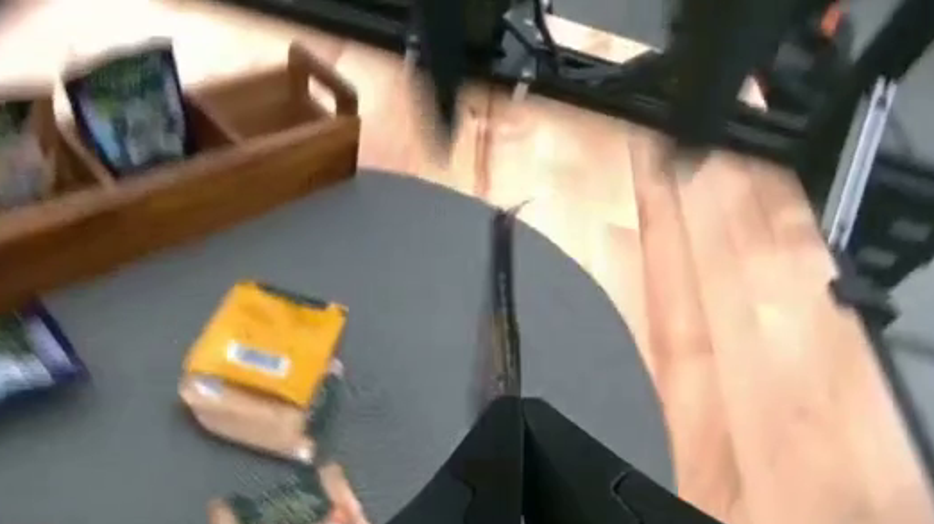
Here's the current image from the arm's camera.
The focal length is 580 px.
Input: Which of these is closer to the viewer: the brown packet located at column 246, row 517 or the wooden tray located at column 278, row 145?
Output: the brown packet
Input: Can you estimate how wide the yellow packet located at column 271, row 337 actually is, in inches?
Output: around 3 in
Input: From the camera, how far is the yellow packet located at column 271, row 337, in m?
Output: around 0.32 m
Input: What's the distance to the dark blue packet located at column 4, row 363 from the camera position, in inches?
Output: around 10 in
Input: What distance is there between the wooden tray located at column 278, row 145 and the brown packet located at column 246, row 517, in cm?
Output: around 22 cm
